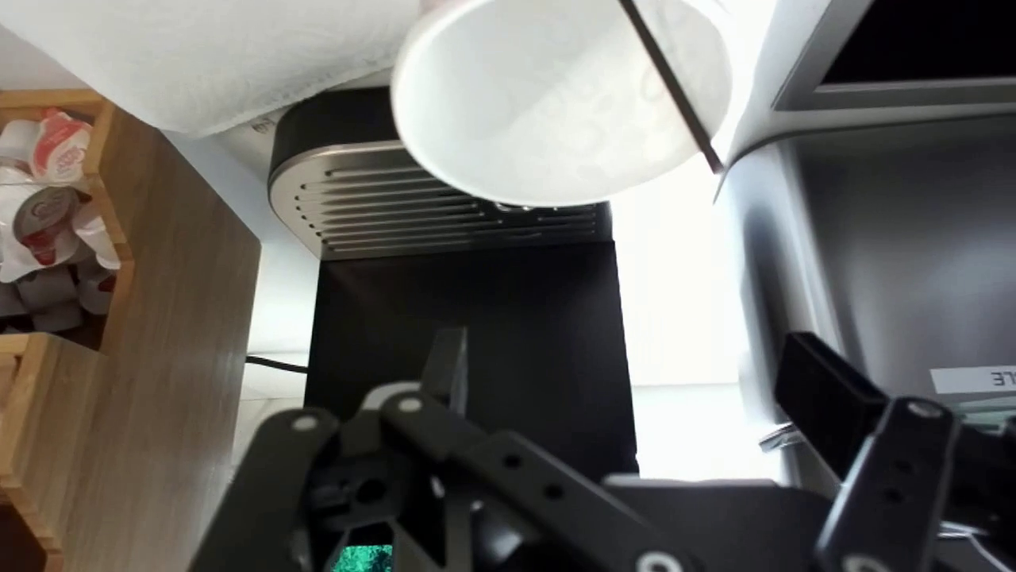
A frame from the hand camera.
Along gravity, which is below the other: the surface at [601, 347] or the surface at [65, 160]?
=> surface at [65, 160]
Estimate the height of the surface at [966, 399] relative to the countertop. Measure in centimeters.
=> 15.9
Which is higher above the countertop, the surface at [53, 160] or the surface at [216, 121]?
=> surface at [53, 160]
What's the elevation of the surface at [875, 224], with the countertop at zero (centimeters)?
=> 6.0
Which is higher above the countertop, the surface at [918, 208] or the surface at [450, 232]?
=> surface at [918, 208]
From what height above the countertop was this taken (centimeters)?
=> 20.7
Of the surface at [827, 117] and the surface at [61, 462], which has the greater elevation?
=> surface at [61, 462]
